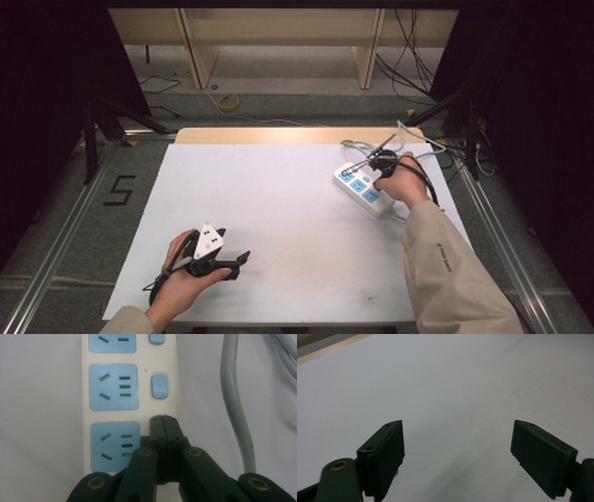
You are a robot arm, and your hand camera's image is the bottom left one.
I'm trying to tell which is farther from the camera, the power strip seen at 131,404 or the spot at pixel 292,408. The spot at pixel 292,408 is deeper.
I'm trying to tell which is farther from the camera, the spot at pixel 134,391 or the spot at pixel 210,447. The spot at pixel 210,447 is deeper.
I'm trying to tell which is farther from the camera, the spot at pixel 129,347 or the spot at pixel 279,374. The spot at pixel 279,374 is deeper.
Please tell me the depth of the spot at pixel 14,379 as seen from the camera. Estimated at 128 mm.
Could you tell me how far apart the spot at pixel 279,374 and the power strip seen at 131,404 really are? 166 mm
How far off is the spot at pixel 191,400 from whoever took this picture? 147 mm from the camera.
